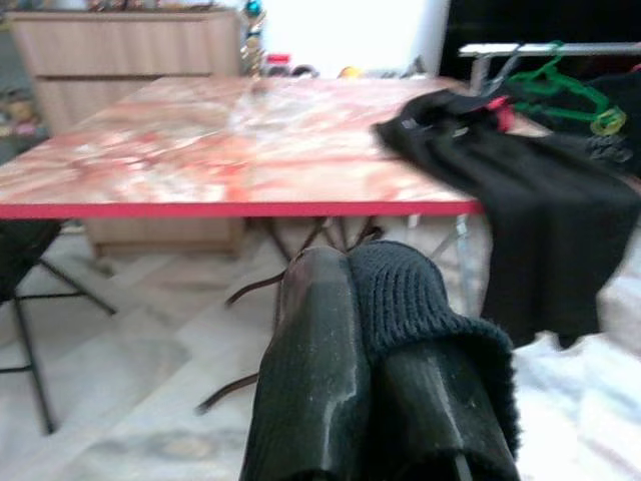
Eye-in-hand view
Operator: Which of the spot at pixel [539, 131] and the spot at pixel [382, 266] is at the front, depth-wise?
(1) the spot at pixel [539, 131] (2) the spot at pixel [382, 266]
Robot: 2
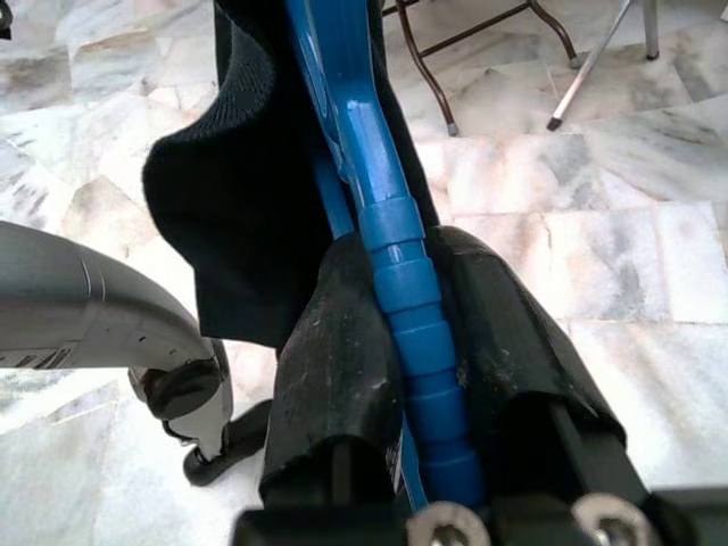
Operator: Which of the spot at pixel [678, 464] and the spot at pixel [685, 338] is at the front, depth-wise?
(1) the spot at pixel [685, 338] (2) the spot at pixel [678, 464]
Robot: 2
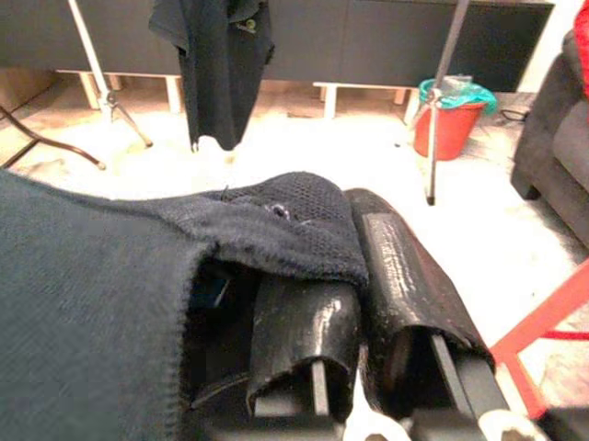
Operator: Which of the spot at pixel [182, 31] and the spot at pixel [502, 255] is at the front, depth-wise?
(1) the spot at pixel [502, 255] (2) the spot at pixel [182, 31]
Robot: 2
